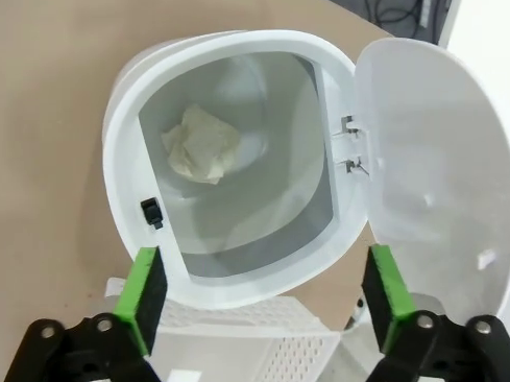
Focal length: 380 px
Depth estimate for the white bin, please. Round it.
6 inches
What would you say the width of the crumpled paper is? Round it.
2 inches
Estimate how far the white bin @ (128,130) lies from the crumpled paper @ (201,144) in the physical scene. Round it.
5 inches
